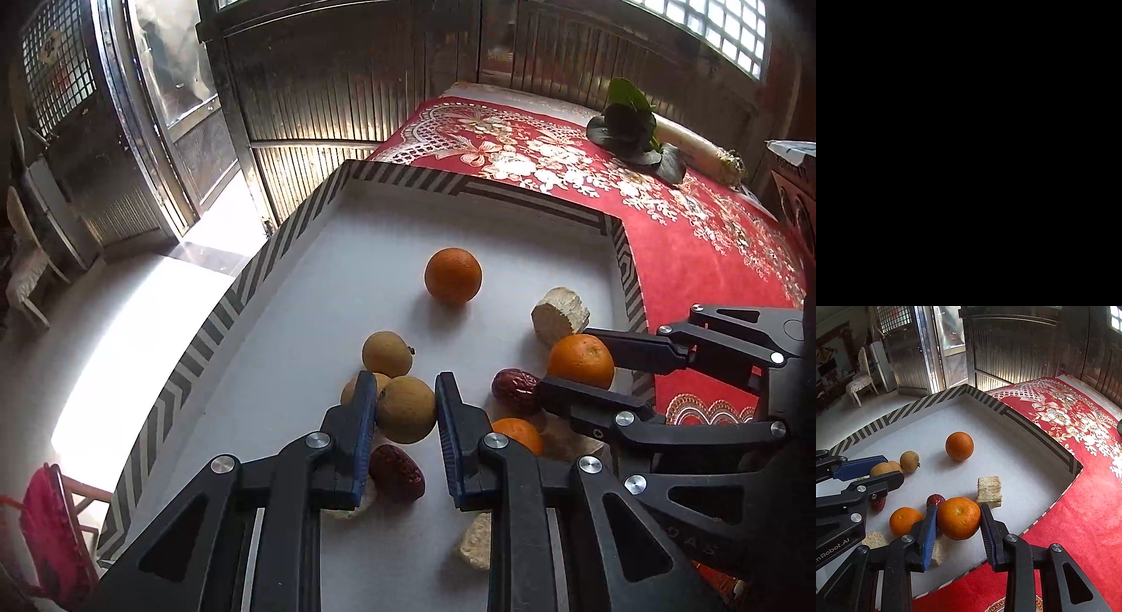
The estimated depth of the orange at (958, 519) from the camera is 10.0 cm.
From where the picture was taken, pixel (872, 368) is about 198.6 cm away.
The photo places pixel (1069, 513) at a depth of 13.4 cm.
